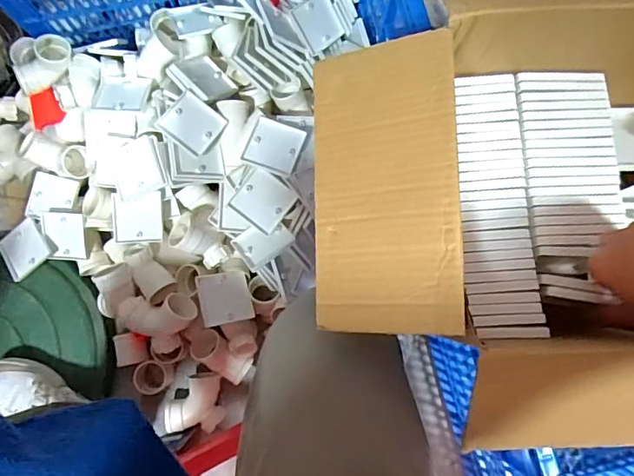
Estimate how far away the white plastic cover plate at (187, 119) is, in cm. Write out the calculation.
Edges: (169, 108), (216, 143)
Physical size ≈ 9.2 cm
Apparent size = sqrt((216 - 169)^2 + (143 - 108)^2) = 59 px
Focal length ≈ 490 px
Depth = focal length * physical size / apparent size = 490 * 9.2 / 59 = 76.4 cm
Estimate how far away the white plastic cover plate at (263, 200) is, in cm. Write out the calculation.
Edges: (241, 183), (284, 216)
Physical size ≈ 8.7 cm
Apparent size = sqrt((284 - 241)^2 + (216 - 183)^2) = 54 px
Depth = focal length * physical size / apparent size = 490 * 8.7 / 54 = 78.9 cm
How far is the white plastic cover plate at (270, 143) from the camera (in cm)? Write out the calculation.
Edges: (248, 136), (299, 156)
Physical size ≈ 8.6 cm
Apparent size = sqrt((299 - 248)^2 + (156 - 136)^2) = 55 px
Depth = focal length * physical size / apparent size = 490 * 8.6 / 55 = 76.6 cm
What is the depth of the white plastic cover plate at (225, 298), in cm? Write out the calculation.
Edges: (218, 273), (228, 323)
Physical size ≈ 8.5 cm
Apparent size = sqrt((228 - 218)^2 + (323 - 273)^2) = 51 px
Depth = focal length * physical size / apparent size = 490 * 8.5 / 51 = 81.7 cm
